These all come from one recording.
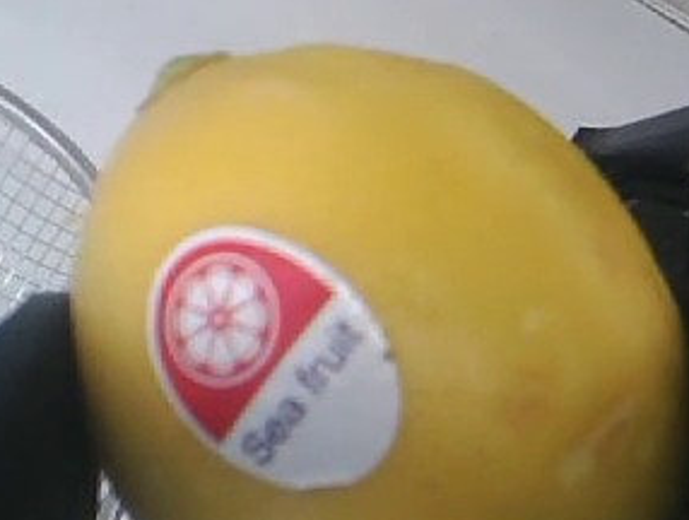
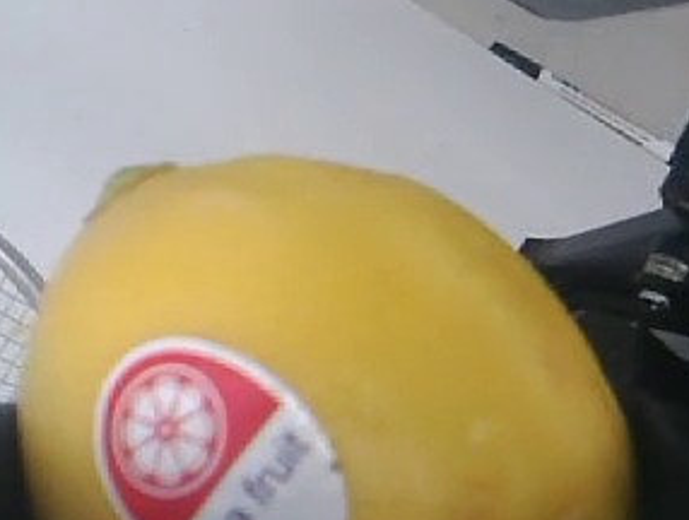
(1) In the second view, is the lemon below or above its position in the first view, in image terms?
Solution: below
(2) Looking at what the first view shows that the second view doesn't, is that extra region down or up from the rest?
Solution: down
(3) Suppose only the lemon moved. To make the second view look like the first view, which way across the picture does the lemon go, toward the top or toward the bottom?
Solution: toward the top
